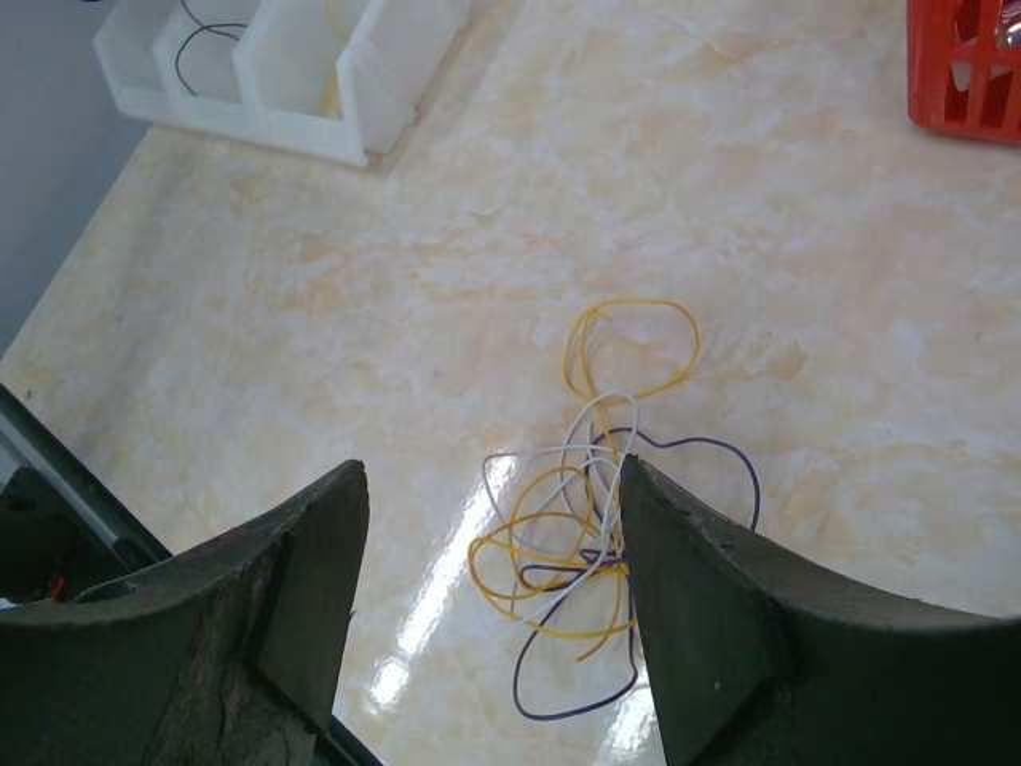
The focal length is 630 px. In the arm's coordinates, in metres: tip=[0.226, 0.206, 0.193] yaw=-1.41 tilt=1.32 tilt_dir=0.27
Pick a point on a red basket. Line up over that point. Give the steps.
Red basket: pixel (962, 59)
Spot straight below the gripper: (653, 570)
Error right in the image ~ 0.163 m
Error up in the image ~ 0.187 m
Image right, in the arm's axes = (cos(yaw), sin(yaw)) = (cos(-1.41), sin(-1.41)) = (0.160, -0.987)
Image up, in the arm's axes = (-sin(yaw), cos(yaw)) = (0.987, 0.160)
Move = error right * image right + error up * image up = 0.163 * (0.160, -0.987) + 0.187 * (0.987, 0.160) = (0.211, -0.131) m
New position = tip + move = (0.226, 0.206) + (0.211, -0.131) = (0.437, 0.075) m
Length of the move = sqrt(0.211**2 + (-0.131)**2) = 0.248 m
Lined up to begin with (within 0.02 m)? 0.248 >= 0.02, so no
